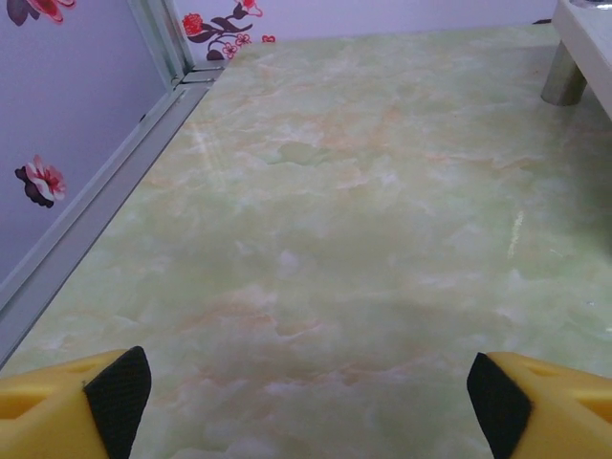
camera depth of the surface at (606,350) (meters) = 0.153
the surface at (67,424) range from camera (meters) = 0.065
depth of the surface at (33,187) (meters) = 0.312
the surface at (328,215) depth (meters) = 0.229
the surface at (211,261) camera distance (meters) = 0.218
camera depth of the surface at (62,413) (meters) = 0.064
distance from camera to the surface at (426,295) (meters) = 0.183
